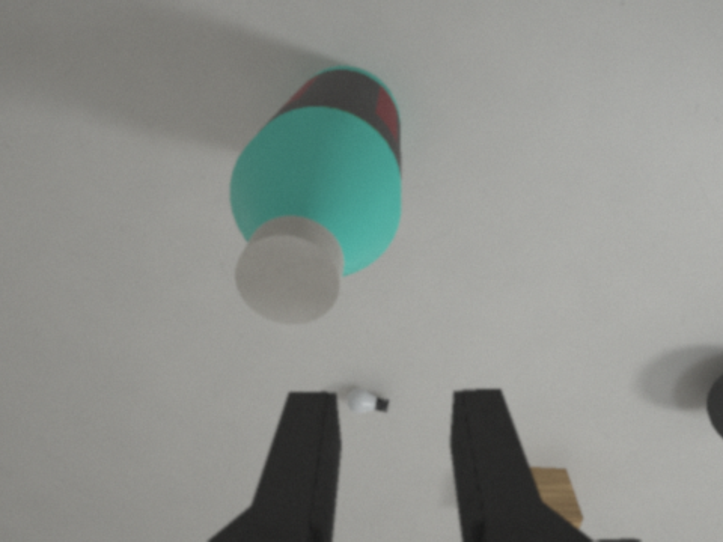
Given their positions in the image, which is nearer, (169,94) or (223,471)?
(169,94)

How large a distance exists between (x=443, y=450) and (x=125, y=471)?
0.301 meters

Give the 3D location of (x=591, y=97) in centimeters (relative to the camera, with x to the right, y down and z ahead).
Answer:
(13.7, -10.4, 28.8)

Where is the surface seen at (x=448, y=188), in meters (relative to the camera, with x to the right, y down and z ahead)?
(0.057, -0.054, 0.323)

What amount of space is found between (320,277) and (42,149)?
0.910 ft

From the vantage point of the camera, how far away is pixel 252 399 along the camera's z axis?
0.429 m

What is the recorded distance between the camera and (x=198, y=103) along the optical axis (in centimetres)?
30.7

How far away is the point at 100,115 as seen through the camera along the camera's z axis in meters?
0.315

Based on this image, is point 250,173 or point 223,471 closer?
point 250,173

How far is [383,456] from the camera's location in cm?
45.6

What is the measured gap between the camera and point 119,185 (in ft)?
1.108

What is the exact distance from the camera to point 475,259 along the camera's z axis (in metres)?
0.347

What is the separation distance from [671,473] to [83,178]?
54.3 centimetres

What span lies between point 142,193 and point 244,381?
0.561ft

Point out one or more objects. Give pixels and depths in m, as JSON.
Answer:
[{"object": "bottle", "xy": [317, 187], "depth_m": 0.161}, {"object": "bulb", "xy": [366, 402], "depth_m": 0.401}]

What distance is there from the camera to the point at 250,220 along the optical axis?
0.168 meters

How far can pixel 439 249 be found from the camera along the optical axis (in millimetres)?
345
